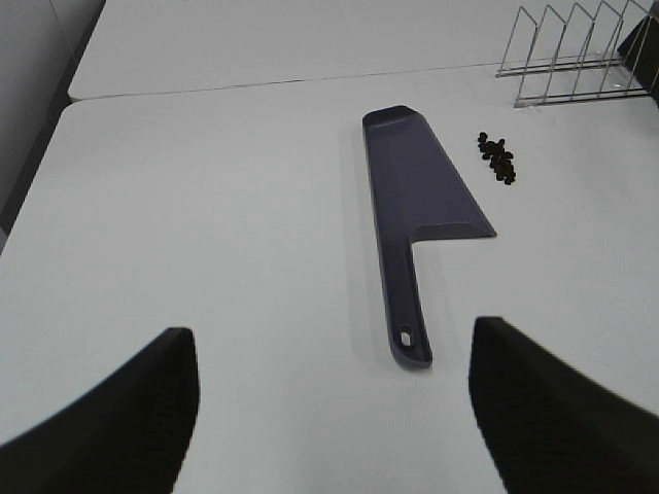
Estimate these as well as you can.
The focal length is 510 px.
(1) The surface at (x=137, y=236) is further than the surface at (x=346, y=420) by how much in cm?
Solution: 13.6
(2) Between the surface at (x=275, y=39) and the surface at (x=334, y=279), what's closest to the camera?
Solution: surface at (x=334, y=279)
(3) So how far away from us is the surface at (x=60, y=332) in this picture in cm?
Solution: 44.5
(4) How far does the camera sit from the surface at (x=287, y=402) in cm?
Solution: 39.3
